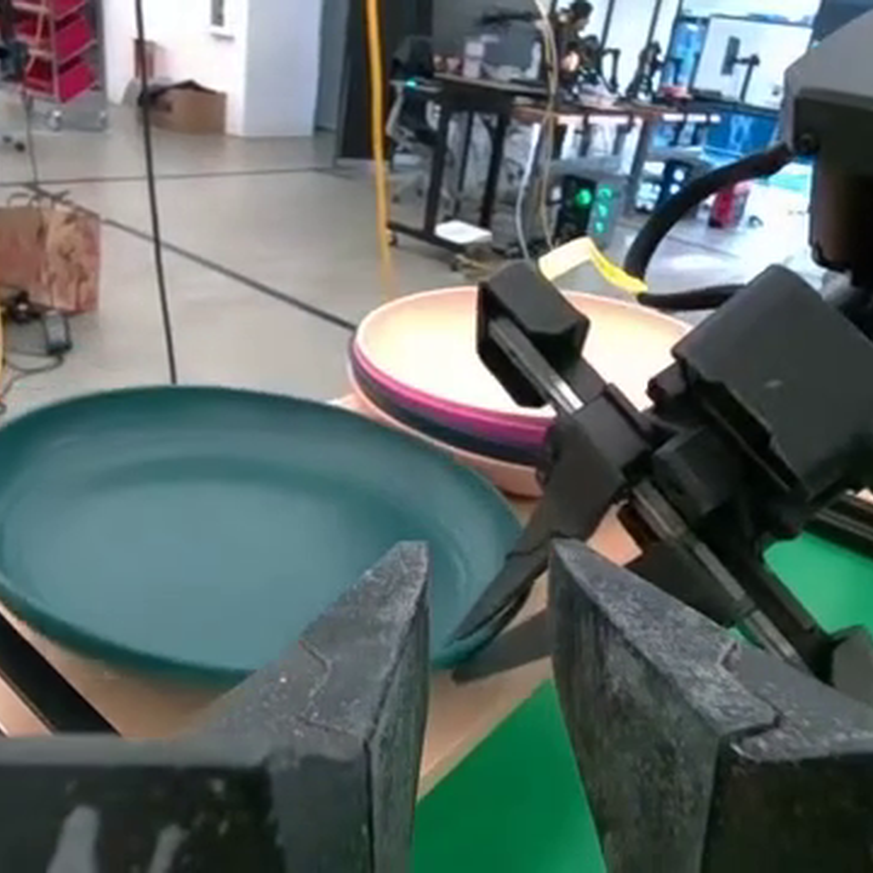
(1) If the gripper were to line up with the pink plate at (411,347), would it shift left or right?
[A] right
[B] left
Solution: [B]
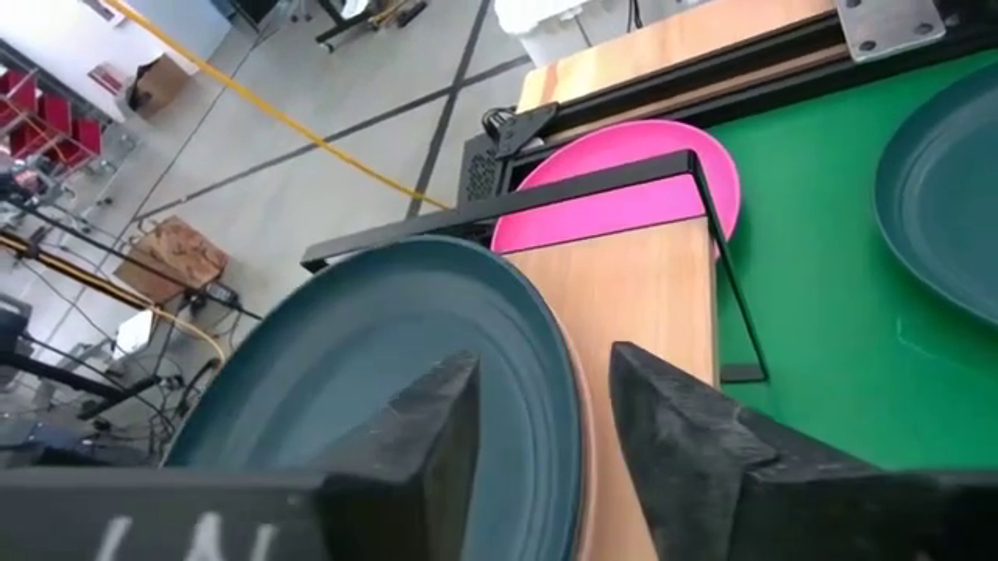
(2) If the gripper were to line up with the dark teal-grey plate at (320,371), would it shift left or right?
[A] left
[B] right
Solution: [A]
